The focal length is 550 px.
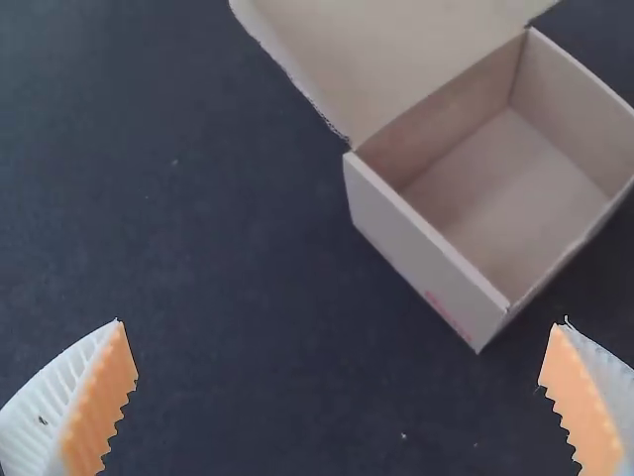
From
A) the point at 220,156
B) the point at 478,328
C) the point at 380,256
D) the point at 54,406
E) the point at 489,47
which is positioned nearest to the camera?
the point at 54,406

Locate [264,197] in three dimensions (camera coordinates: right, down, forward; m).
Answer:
(-0.056, -0.037, 0.398)

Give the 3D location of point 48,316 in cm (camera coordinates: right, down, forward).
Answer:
(-23.1, 5.4, 36.9)

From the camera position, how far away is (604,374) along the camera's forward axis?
0.332ft

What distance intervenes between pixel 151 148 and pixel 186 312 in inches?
5.94

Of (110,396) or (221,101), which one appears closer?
(110,396)

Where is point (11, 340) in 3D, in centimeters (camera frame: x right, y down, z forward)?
(-27.0, 7.6, 36.1)

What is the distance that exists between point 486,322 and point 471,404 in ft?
0.232

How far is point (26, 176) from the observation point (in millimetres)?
428

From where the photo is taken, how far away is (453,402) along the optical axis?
0.329 meters

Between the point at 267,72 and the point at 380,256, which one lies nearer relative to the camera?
the point at 380,256

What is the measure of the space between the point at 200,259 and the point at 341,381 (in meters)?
0.133

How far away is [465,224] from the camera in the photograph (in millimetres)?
377

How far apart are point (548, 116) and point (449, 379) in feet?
0.699

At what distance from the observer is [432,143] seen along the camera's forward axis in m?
0.368

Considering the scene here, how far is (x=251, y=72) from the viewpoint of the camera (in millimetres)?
453

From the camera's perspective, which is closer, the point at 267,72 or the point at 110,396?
the point at 110,396

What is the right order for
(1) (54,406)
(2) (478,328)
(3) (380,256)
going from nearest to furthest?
(1) (54,406) < (2) (478,328) < (3) (380,256)

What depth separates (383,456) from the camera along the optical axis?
0.318 metres

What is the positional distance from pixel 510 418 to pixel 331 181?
0.211 meters

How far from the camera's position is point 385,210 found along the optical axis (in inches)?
12.16

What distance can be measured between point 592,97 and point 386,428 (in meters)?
0.262

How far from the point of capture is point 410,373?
340mm
